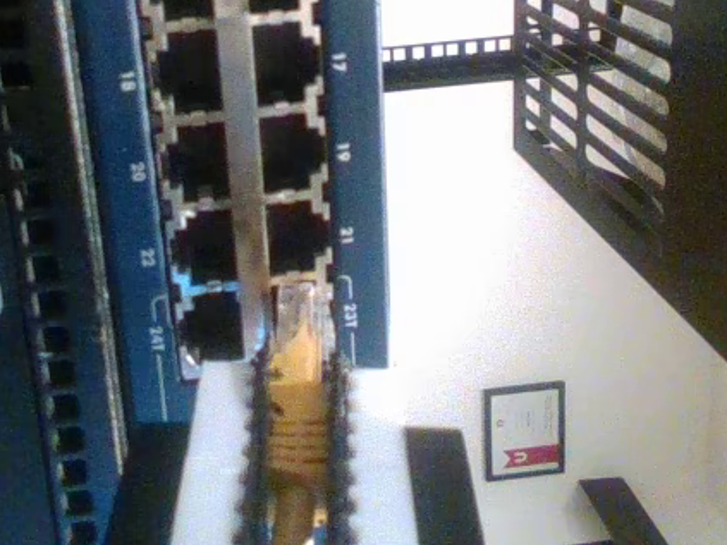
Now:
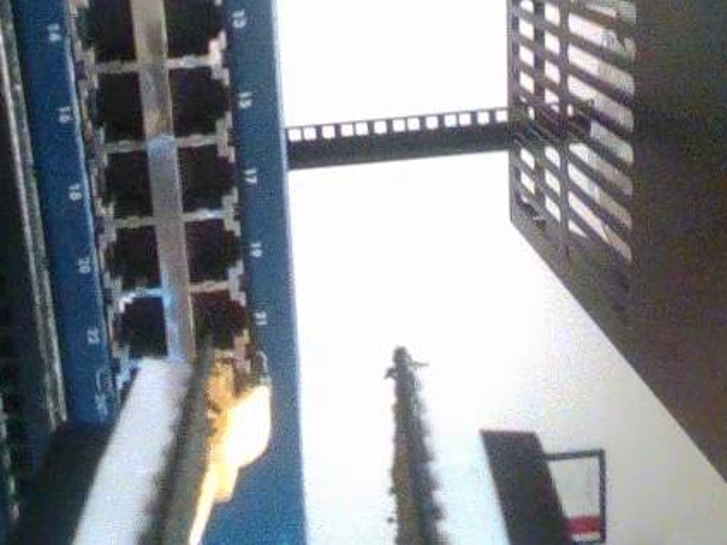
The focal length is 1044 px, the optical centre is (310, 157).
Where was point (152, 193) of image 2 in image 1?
[220, 83]
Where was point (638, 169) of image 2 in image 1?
[676, 86]
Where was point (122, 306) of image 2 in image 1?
[184, 222]
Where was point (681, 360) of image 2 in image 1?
[723, 287]
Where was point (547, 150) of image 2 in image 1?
[562, 74]
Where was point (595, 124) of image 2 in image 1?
[622, 41]
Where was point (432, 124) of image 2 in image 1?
[418, 55]
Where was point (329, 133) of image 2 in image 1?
hidden
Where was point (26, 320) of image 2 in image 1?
[74, 237]
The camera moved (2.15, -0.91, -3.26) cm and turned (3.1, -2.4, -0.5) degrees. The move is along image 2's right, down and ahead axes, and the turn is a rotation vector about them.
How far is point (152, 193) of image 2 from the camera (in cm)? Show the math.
Same point in image 1: (220, 83)
Lens distortion: small
With the camera's turn undone = (220, 83) rotated by (-3.1, 2.4, 0.5) degrees = (264, 139)
Disparity in x = 264 − 152 = 112 px
Pixels from centre = 264 − 310 = -46 px
Depth = (focal length × move right − pixels from centre × move ahead) ÷ disparity = (1044 × 2.15 − (-46) × (-3.26)) ÷ 112 = (2244.6 − 149.96) ÷ 112 = 2094.64 ÷ 112 = 18.7 cm
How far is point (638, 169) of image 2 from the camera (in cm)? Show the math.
Same point in image 1: (676, 86)
Lens distortion: small
With the camera's turn undone = (676, 86) rotated by (-3.1, 2.4, 0.5) degrees = (725, 145)
Disparity in x = 725 − 638 = 87 px
Pixels from centre = 725 − 310 = 415 px
Depth = (focal length × move right − pixels from centre × move ahead) ÷ disparity = (1044 × 2.15 − 415 × (-3.26)) ÷ 87 = (2244.6 − (-1352.9)) ÷ 87 = 3597.5 ÷ 87 = 41.4 cm
